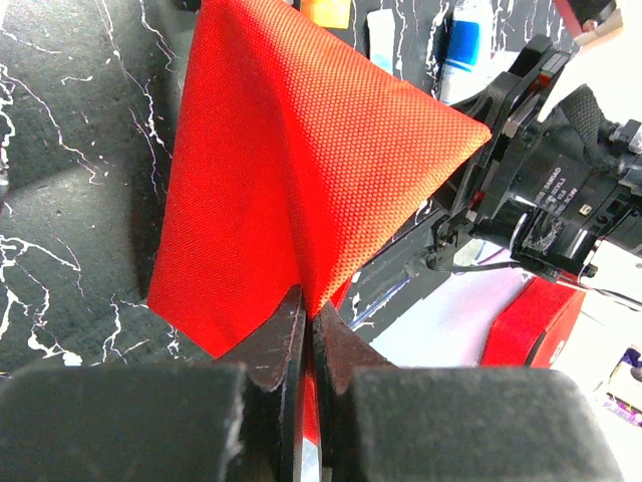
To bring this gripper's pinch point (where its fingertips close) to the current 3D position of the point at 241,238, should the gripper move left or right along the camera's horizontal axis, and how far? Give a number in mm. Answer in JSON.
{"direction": "left", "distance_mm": 27}

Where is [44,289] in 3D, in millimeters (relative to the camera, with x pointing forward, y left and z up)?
(207, 143, -24)

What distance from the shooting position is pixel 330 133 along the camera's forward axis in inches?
4.58

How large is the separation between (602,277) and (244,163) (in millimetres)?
410

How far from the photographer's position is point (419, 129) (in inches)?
4.52

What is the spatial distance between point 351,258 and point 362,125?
0.040 m

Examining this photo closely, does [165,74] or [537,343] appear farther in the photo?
[537,343]

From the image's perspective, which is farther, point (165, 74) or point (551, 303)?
point (551, 303)

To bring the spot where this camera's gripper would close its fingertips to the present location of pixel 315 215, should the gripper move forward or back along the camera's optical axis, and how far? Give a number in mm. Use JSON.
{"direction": "back", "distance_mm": 36}

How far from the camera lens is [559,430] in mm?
30

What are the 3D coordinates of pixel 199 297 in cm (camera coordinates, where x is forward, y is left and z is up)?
(18.6, 5.4, -2.5)

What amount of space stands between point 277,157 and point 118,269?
0.147 metres

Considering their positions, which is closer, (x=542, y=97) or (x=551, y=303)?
(x=542, y=97)

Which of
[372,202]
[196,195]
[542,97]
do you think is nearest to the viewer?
[372,202]

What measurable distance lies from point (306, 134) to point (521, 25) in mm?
420

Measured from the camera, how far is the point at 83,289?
0.724 feet

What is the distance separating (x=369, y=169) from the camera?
11.2 cm

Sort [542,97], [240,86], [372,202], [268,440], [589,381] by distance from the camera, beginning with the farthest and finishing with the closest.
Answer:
[589,381]
[542,97]
[240,86]
[372,202]
[268,440]

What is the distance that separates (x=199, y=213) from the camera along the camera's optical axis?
6.63 inches

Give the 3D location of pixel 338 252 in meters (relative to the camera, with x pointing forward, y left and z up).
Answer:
(0.109, -0.007, -0.002)

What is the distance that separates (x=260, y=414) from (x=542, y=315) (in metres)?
0.865

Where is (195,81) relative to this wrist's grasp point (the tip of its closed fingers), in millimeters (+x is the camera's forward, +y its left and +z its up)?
(7, 45, 83)

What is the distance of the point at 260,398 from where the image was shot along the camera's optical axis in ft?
0.137

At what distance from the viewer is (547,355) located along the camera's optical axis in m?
0.811

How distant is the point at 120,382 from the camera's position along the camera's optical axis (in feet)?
0.107

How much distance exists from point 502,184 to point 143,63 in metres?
0.207

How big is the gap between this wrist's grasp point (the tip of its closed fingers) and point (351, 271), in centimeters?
4.3
